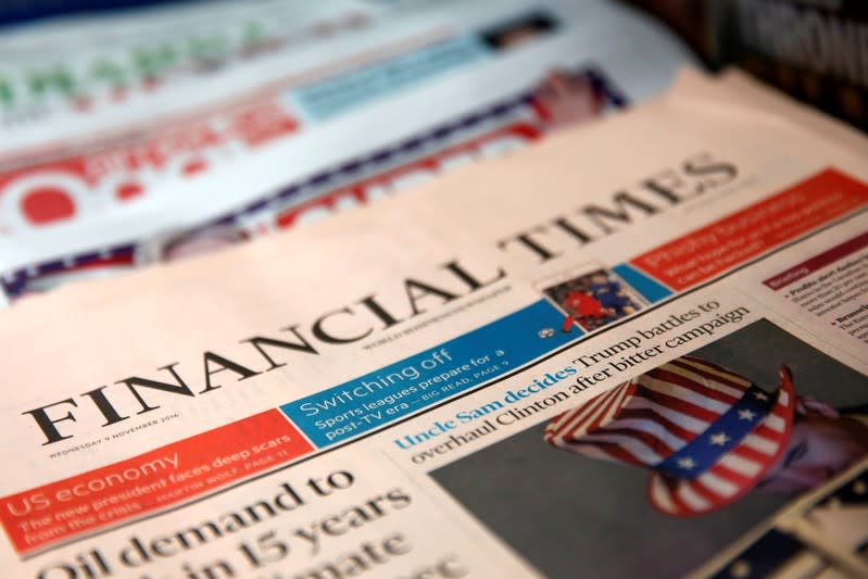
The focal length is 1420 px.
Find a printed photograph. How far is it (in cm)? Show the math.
Position in the image: (591, 298)
Edge pixels: (538, 287), (640, 303)
Size in the image = √((640 − 538)² + (303 − 287)²) = 103 px
Physical size ≈ 4.2 cm
Distance = focal length × physical size ÷ size in the image = 1420 × 4.2 ÷ 103 = 57.9 cm
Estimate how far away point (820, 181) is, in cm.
61.6
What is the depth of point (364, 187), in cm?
69.1
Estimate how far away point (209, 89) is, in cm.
75.6
